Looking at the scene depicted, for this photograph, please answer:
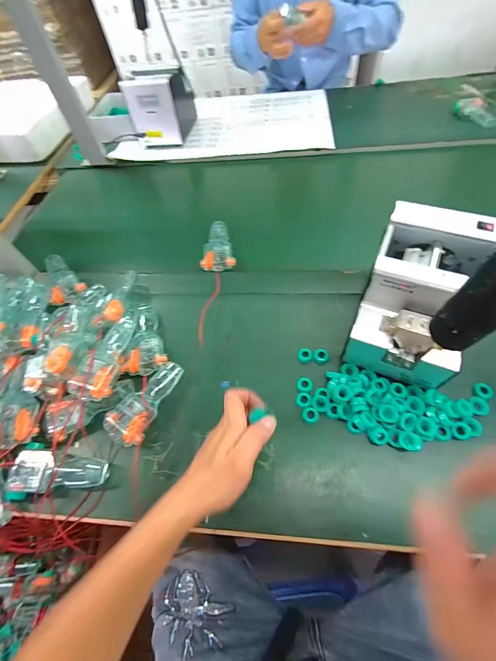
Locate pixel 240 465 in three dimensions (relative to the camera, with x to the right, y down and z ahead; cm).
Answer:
(-0.7, 12.6, 28.3)

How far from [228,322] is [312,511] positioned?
290mm

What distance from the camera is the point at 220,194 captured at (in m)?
1.224

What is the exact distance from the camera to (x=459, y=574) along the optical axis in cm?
13.8

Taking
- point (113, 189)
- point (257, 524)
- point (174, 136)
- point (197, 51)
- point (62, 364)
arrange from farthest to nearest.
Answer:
1. point (197, 51)
2. point (113, 189)
3. point (174, 136)
4. point (62, 364)
5. point (257, 524)

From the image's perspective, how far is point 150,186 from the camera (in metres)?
0.968

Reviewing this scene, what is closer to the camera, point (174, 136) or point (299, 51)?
point (174, 136)

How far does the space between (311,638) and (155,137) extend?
1083 mm

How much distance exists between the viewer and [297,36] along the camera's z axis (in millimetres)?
786

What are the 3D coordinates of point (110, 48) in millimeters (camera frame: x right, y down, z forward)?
(-640, -1320, 1412)

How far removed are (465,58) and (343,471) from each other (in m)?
1.935

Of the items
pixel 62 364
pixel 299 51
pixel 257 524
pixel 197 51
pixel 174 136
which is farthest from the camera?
pixel 197 51

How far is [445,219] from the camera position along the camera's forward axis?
345 mm

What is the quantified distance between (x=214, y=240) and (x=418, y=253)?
1.171 ft

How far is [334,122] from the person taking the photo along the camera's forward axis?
103.1cm

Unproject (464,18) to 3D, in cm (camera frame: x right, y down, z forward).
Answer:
(95.0, -137.2, 132.6)

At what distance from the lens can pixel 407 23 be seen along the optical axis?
4.632 ft

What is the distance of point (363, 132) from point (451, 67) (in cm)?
89.0

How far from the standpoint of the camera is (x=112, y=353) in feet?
1.431

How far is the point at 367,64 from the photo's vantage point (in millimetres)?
1487

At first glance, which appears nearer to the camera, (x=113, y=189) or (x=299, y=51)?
(x=113, y=189)

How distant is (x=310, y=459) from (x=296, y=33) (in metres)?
1.004

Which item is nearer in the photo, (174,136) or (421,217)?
(421,217)
